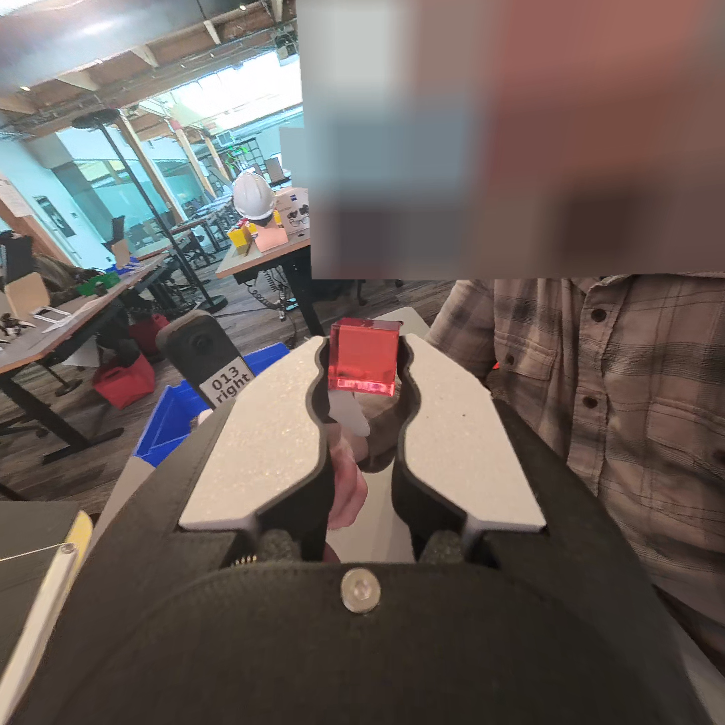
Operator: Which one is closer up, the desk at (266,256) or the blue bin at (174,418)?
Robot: the blue bin
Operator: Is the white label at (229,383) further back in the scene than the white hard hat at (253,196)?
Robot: no
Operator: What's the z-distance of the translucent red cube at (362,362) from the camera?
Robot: 0.119 m
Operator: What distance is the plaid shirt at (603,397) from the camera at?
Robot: 0.321 m
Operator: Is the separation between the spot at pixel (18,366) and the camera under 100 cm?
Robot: no
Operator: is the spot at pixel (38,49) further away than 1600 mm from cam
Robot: yes
